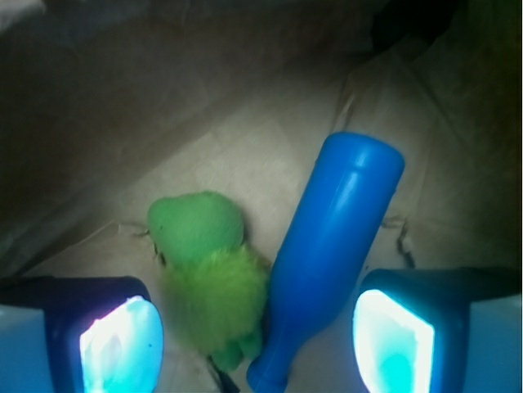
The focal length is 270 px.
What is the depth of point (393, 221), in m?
0.121
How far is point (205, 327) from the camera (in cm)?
9.3
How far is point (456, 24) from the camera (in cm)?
9.3
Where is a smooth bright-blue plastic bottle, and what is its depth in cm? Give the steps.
Position in the image: (358, 169)
Edge pixels: (280, 251), (354, 282)
Apparent size = √((354 - 280)² + (282 - 251)²) = 80 px
Real size ≈ 3.1 cm
Depth = focal length · real size / apparent size = 270 · 3.1 / 80 = 10.5 cm
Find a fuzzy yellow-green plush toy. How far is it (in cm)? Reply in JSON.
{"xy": [213, 282], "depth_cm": 9.5}
